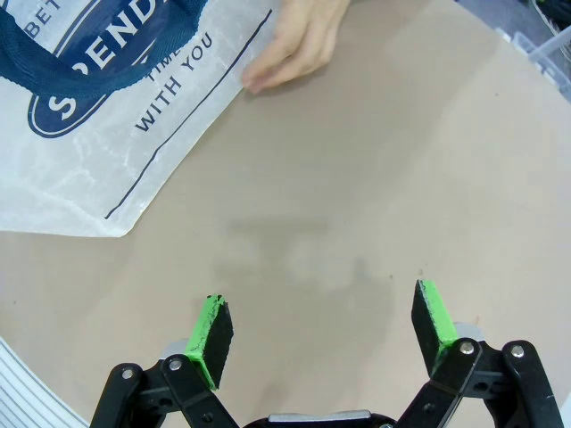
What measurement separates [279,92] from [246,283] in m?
0.158

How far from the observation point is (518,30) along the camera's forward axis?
1.192 m

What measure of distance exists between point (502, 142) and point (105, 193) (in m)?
0.352

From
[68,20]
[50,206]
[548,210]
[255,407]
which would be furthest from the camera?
[548,210]

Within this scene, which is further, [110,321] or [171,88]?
[110,321]

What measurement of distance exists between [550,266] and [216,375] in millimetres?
341

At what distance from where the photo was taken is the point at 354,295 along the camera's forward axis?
0.798ft

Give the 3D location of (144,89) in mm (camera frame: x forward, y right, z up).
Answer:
(166, -83, 77)

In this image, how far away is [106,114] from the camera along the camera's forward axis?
0.504ft

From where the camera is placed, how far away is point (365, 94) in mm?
261

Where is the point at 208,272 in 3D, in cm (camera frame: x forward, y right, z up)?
(23.9, -5.9, -4.0)

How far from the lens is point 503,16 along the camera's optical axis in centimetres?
120.3

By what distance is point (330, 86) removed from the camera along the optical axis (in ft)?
0.853

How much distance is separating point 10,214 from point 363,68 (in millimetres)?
296

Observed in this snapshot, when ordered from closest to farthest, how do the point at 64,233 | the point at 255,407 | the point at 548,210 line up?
the point at 64,233 < the point at 255,407 < the point at 548,210

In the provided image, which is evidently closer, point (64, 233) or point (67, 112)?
point (67, 112)

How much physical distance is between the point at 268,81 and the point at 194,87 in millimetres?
62

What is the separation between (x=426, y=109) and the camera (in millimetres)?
263

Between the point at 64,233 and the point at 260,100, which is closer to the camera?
the point at 64,233

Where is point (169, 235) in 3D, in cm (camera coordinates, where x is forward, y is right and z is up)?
(24.0, -9.1, -1.2)

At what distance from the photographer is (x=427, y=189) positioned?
0.838 ft

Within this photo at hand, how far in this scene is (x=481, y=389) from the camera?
0.081 meters

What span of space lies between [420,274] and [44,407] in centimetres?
38.1
